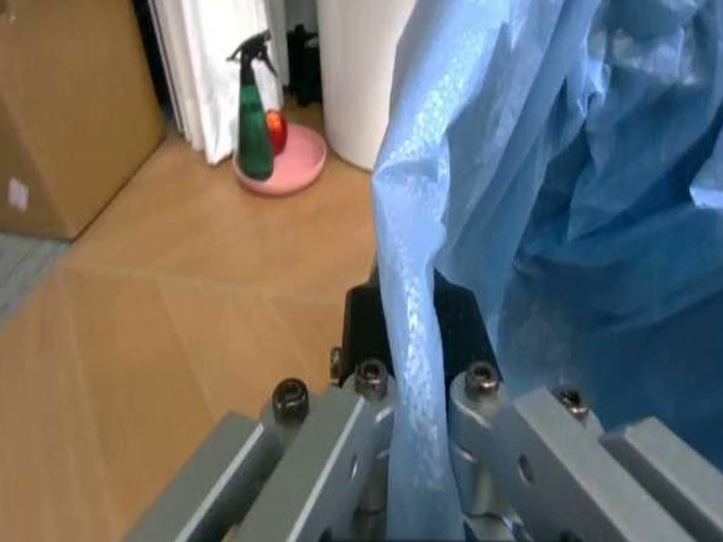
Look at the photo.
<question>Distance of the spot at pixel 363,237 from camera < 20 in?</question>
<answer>No</answer>
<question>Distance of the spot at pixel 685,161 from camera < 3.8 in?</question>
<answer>No</answer>
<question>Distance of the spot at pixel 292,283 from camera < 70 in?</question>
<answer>Yes</answer>
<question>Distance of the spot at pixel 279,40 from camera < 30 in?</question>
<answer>No</answer>
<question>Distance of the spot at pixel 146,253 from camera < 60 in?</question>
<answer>Yes</answer>
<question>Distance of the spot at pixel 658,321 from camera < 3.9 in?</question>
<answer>No</answer>
